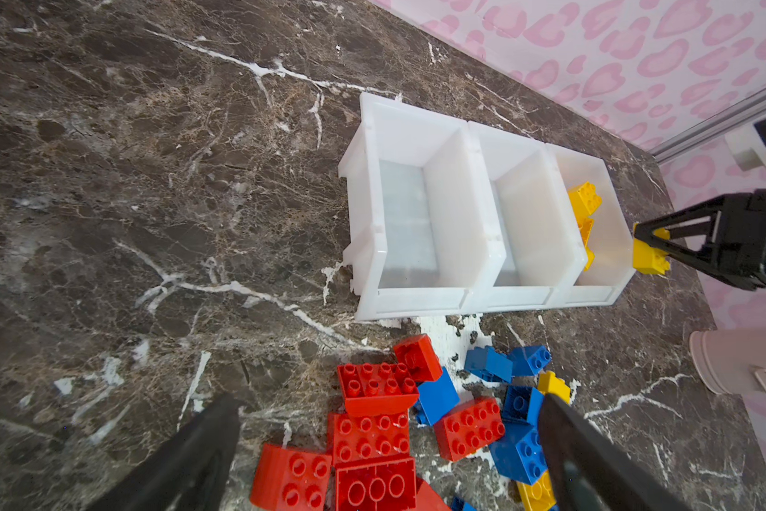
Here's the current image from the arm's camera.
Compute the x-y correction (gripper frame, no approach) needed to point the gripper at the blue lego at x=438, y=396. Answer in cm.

4.6 centimeters to the right / 15.9 centimeters down.

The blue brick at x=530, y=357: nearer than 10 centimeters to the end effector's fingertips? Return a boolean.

False

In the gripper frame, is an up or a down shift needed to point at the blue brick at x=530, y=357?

Down.

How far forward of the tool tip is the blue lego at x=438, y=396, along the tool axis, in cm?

12.3 centimeters.

